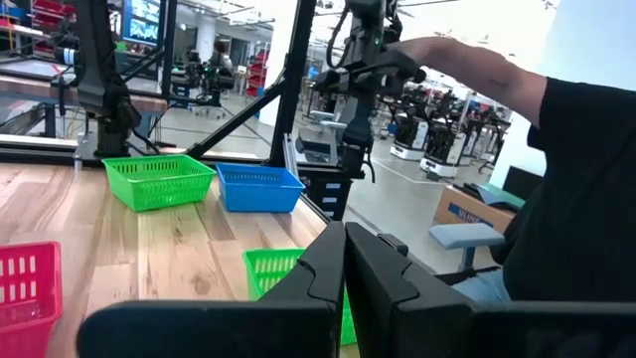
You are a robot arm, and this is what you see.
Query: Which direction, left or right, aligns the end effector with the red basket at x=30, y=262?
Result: Left.
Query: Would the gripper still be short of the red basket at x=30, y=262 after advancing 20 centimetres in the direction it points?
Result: No.
